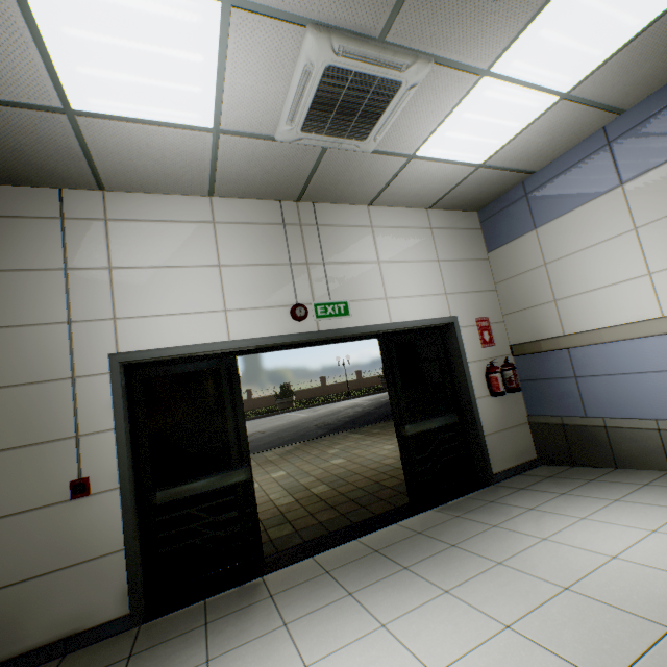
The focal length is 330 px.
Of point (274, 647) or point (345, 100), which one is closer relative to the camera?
point (274, 647)

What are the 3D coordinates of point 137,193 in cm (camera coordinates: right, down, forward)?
(-201, -143, 341)

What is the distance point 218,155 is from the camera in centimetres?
307

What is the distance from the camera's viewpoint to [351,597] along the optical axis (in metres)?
2.43

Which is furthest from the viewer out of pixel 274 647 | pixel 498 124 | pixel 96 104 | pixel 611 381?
pixel 611 381

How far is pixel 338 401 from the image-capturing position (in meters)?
24.5

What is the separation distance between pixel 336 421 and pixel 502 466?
31.0ft

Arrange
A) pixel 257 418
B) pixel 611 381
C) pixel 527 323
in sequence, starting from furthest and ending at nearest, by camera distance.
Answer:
pixel 257 418 > pixel 527 323 > pixel 611 381

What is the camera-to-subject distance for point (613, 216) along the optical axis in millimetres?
3672

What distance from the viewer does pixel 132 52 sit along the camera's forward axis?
2.07m

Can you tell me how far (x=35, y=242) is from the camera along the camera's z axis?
3.00 meters

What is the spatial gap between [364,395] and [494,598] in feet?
77.5

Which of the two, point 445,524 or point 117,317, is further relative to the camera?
point 445,524

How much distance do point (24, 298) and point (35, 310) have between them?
5.2 inches

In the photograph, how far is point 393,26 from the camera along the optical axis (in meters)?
2.19

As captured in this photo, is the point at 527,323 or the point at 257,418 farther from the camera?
the point at 257,418

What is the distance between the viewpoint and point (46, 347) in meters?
2.88

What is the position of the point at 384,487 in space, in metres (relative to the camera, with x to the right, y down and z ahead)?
(0.75, 2.27, 4.92)

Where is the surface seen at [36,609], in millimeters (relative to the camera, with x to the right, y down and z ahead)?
(-2271, 2112, 2555)

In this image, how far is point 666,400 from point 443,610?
3228 mm

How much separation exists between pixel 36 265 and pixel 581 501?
216 inches

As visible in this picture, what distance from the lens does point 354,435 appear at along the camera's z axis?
9641 millimetres

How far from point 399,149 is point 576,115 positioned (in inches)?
71.5
